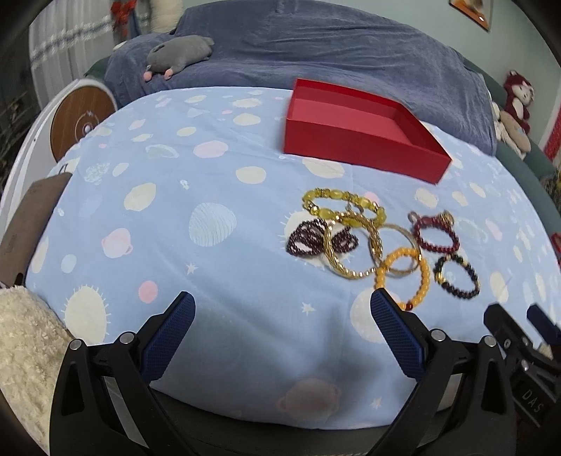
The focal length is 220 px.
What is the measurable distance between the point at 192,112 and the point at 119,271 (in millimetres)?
332

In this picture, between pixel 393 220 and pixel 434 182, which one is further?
pixel 434 182

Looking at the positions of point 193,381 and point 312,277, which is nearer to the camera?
point 193,381

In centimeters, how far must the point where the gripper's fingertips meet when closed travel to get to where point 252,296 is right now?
3.2

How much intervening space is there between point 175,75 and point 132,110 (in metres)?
0.614

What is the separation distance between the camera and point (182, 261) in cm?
16.2

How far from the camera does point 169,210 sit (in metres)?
0.194

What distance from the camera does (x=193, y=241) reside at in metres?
0.176

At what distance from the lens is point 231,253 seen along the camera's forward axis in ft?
0.563

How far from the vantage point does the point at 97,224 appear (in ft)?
0.575

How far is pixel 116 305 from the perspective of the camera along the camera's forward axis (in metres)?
0.130

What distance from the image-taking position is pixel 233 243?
6.99 inches

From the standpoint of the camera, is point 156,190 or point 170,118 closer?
point 156,190

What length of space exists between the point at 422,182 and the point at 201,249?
297 mm

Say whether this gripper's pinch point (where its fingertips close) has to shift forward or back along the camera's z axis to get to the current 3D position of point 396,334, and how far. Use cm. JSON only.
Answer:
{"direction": "back", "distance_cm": 5.3}

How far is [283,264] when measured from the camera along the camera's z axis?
0.170 meters

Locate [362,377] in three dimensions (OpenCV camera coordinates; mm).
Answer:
(57, 104, 115)

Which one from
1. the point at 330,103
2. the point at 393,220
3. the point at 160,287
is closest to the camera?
the point at 160,287

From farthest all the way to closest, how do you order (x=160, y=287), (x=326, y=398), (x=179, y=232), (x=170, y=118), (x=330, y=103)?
(x=330, y=103)
(x=170, y=118)
(x=179, y=232)
(x=160, y=287)
(x=326, y=398)

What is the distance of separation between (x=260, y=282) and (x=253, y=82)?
908 mm

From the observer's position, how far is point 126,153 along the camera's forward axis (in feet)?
0.856

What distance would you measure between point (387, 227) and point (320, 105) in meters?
0.319

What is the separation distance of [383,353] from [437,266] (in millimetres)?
109

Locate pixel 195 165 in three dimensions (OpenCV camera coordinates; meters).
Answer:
(-0.105, -0.076, 0.241)

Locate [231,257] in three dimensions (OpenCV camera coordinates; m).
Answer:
(-0.040, 0.024, 0.169)

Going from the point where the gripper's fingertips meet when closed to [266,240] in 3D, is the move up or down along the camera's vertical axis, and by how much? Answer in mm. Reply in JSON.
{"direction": "up", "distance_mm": 24}

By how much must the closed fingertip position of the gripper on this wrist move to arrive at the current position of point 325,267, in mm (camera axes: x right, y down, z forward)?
(36, -3, 40)
